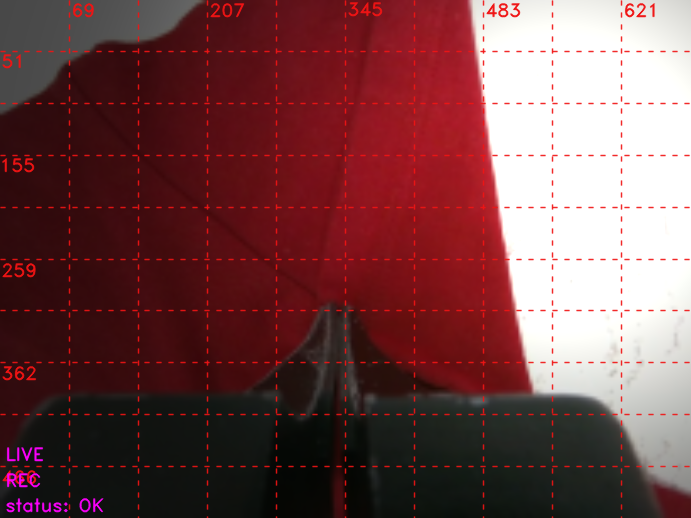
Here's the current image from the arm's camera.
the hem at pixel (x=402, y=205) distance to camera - 6.4 inches.
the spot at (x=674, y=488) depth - 6.4 inches.
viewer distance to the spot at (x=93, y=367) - 6.4 inches.
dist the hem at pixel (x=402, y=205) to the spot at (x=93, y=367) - 5.3 inches.
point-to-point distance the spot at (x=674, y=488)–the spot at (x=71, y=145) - 10.6 inches.
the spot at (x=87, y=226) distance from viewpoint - 6.5 inches.
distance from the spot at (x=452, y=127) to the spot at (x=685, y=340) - 4.8 inches.
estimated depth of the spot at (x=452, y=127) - 6.3 inches.
